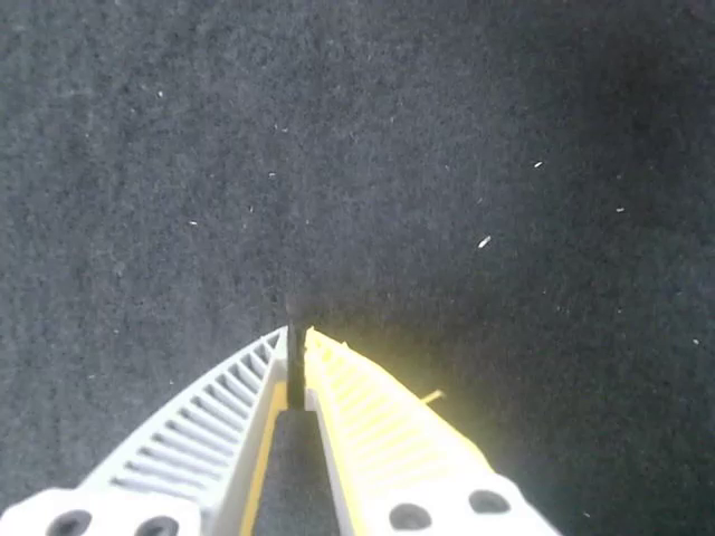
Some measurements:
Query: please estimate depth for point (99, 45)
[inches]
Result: about 5.6 inches
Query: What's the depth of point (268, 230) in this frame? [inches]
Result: about 5.4 inches
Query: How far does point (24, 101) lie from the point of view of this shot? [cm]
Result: about 14.3 centimetres
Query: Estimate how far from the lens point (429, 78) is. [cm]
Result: about 13.6 centimetres
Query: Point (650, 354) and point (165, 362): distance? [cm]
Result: about 12.5 centimetres
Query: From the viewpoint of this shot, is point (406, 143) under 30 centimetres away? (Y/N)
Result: Y
